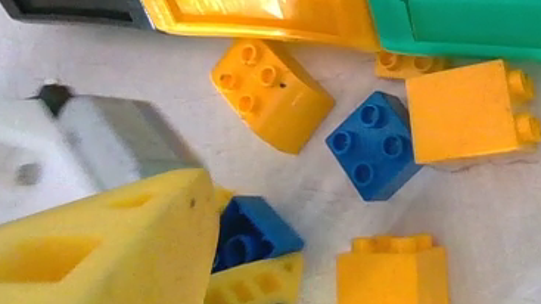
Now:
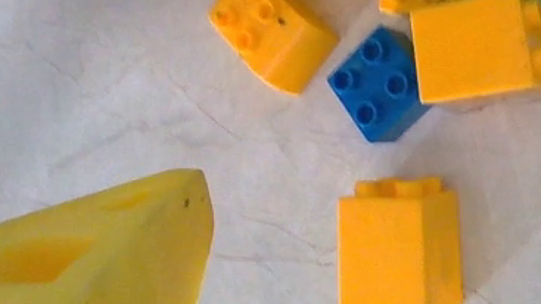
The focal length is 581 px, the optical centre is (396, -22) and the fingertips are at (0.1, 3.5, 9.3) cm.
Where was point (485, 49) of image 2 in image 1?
[474, 114]
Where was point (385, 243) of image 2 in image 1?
[381, 296]
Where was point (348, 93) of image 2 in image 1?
[346, 153]
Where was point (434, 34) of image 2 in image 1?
[427, 99]
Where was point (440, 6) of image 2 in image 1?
[432, 74]
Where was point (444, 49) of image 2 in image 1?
[436, 113]
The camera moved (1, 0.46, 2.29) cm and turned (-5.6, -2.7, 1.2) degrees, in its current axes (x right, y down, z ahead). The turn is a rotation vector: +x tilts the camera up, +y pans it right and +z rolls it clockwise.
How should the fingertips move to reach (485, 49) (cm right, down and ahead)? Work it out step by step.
In image 1: (474, 114)
Lens distortion: small
Corrected for the turn = (474, 114) rotated by (5.6, 2.7, -1.2) degrees = (503, 54)
Parallax in x = 503 - 485 = 18 px
Pixels from centre = 503 - 396 = 107 px
Depth = (focal length * move right - pixels from centre * move ahead) / parallax = (581 * 1 - 107 * 2.29) / 18 = (581 - 245.03) / 18 = 335.97 / 18 = 18.7 cm
Right of the camera = (x - centre x) * depth / focal length = (485 - 396) * 18.7 / 581 = 2.9 cm
Down from the camera = (y - centre y) * depth / focal length = (49 - (-22)) * 18.7 / 581 = 2.3 cm
From the fingertips = (right, down, depth) - fingertips = (2.9, 2.3, 18.7) - (0.1, 3.5, 9.3) = (2.8, -1.2, 9.4) cm
Is that point where the fingertips would close? no
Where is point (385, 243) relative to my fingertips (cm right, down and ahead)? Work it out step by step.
In image 1: (381, 296)
Lens distortion: small
Corrected for the turn = (381, 296) rotated by (5.6, 2.7, -1.2) degrees = (414, 226)
Parallax in x = 414 - 385 = 29 px
Pixels from centre = 414 - 396 = 18 px
Depth = (focal length * move right - pixels from centre * move ahead) / parallax = (581 * 1 - 18 * 2.29) / 29 = (581 - 41.22) / 29 = 539.78 / 29 = 18.6 cm
Right of the camera = (x - centre x) * depth / focal length = (385 - 396) * 18.6 / 581 = -0.4 cm
Down from the camera = (y - centre y) * depth / focal length = (243 - (-22)) * 18.6 / 581 = 8.5 cm
From the fingertips = (right, down, depth) - fingertips = (-0.4, 8.5, 18.6) - (0.1, 3.5, 9.3) = (-0.5, 5.0, 9.3) cm
Is that point where the fingertips would close? no
